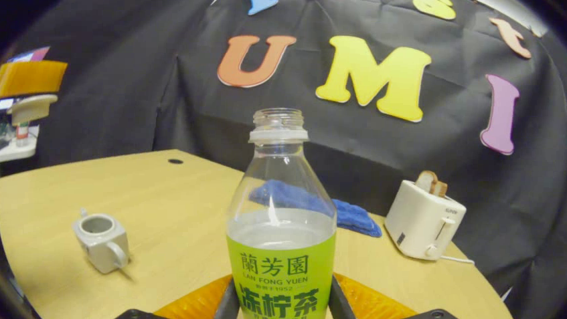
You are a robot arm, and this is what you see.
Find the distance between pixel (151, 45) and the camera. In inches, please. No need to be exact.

It's roughly 32in from the lens.

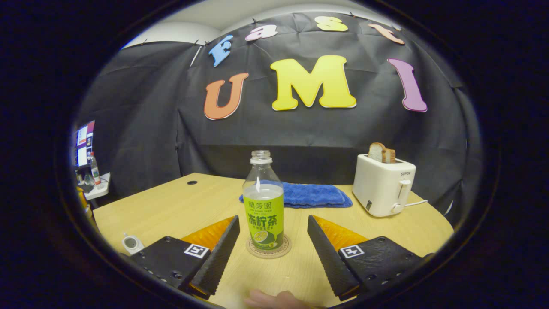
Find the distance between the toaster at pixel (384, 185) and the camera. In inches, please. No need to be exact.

It's roughly 9in from the lens.

